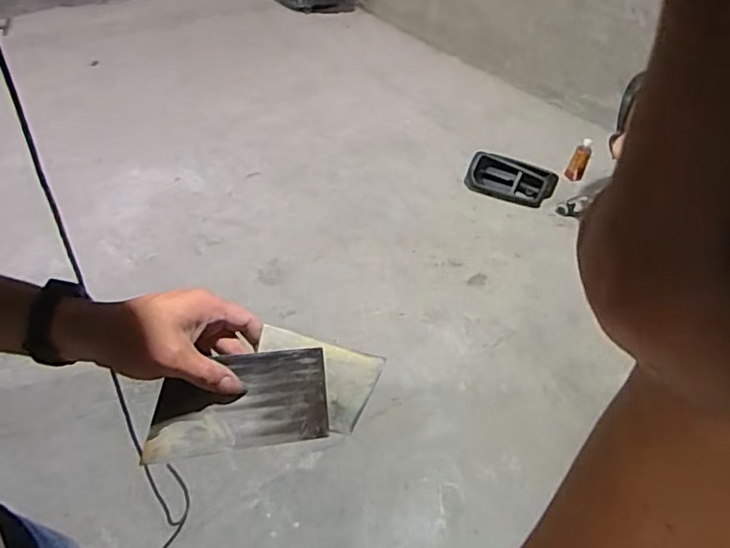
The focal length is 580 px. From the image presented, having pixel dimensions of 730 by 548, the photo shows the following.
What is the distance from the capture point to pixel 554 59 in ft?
8.693

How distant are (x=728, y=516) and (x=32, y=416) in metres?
1.672

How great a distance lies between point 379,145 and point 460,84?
646mm

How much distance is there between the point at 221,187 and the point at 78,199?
486 millimetres

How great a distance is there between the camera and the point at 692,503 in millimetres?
142

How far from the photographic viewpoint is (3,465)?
1.415 meters

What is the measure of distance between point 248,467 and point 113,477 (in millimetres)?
329

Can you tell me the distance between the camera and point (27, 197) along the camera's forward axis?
6.733 feet

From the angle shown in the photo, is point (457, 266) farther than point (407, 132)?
No

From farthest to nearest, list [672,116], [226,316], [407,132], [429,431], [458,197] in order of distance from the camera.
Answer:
[407,132]
[458,197]
[429,431]
[226,316]
[672,116]

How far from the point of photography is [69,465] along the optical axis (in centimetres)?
143.7

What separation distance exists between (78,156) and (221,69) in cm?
85.6

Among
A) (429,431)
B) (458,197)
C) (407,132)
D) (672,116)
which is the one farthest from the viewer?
(407,132)

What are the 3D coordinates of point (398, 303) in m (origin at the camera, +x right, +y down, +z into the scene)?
(0.109, 0.095, 1.870)

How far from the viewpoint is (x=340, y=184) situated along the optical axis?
222.3cm

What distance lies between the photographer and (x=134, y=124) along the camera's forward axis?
2297mm

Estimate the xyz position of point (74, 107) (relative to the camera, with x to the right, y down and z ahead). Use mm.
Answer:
(-1153, -661, 2300)

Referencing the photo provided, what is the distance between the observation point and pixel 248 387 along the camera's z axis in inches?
18.14

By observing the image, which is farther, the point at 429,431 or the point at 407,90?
the point at 407,90

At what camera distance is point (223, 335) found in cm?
46.3

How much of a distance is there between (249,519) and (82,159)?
144.8 cm

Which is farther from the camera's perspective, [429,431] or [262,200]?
[262,200]

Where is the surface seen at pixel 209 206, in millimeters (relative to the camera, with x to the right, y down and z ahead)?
(-555, -240, 2073)
